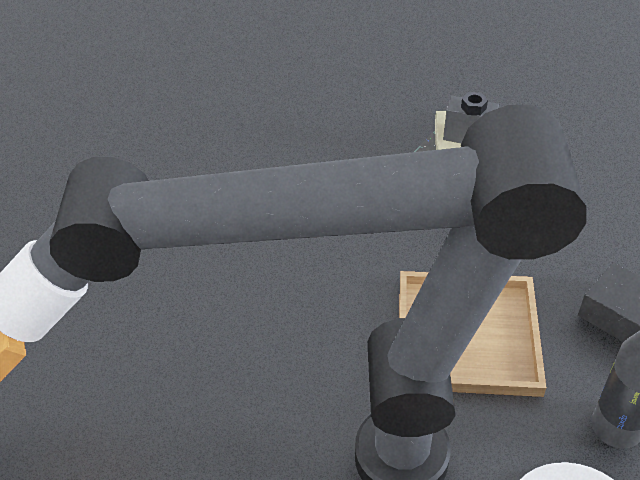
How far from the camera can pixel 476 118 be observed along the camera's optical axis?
1205mm

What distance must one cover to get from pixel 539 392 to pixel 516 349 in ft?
0.228

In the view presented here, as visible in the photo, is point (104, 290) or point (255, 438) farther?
point (104, 290)

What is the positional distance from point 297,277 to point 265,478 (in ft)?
0.980

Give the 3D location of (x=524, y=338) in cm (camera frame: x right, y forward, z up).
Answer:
(26.1, 107.0, -12.6)

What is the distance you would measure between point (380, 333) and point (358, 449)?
169 millimetres

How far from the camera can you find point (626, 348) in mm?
879

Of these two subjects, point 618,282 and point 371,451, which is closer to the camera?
point 371,451

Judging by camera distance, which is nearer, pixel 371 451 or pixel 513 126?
pixel 513 126

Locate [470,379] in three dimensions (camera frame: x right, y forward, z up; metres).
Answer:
(0.181, 1.011, -0.168)

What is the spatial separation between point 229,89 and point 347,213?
0.826 m

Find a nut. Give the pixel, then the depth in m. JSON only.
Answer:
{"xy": [474, 103], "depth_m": 1.217}

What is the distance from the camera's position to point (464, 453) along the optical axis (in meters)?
0.966

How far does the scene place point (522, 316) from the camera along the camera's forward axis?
1094 millimetres

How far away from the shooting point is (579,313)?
109.1cm

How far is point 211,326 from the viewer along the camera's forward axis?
1097mm

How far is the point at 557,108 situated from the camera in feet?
4.553

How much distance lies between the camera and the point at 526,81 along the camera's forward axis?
1.439 metres
